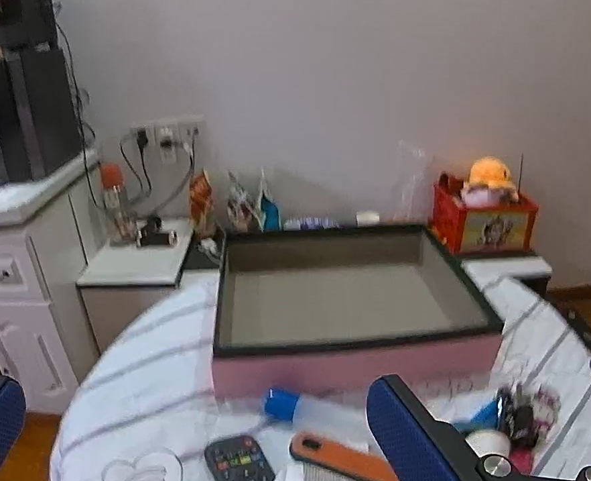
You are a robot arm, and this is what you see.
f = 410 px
Seen from the camera, the open pink box seen at (x=349, y=313) lies further off than the orange-and-black brush seen at (x=344, y=461) by about 0.21 m.
From the lens, the spot at (x=169, y=225) is about 1.32 m away.
The distance from the camera to the spot at (x=122, y=235) comes out to 1.21 m.
Comparing how far the spot at (x=416, y=164) and the spot at (x=206, y=416) are from the camera, the nearer is the spot at (x=206, y=416).
Of the spot at (x=279, y=331) and the spot at (x=234, y=107), the one sitting further away is the spot at (x=234, y=107).
